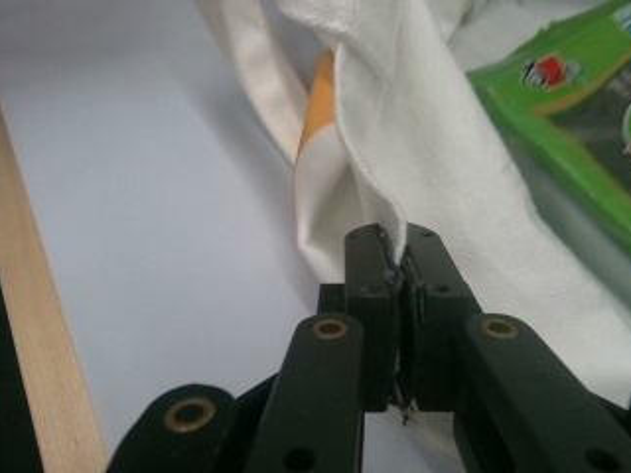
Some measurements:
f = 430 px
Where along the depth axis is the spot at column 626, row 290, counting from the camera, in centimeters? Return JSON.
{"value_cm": 10.9}
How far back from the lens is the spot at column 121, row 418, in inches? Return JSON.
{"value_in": 5.9}
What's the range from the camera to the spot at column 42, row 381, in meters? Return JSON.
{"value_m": 0.166}
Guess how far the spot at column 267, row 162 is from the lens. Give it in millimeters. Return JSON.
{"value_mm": 184}
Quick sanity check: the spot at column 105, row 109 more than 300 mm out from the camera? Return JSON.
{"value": false}
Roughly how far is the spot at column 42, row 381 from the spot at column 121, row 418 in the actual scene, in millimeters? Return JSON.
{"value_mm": 38}
